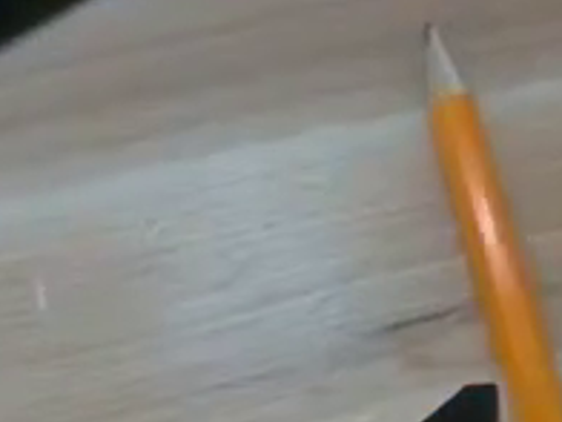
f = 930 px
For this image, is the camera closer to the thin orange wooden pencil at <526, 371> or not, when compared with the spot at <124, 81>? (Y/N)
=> Y.
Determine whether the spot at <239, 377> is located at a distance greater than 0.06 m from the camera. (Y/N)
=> Y.
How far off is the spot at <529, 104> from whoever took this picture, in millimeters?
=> Approximately 148 mm.
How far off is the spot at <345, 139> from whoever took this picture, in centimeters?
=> 14.9 cm.
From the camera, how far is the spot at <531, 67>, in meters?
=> The camera is 0.150 m from the spot at <531, 67>.
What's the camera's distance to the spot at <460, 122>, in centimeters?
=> It's roughly 14.5 cm from the lens.
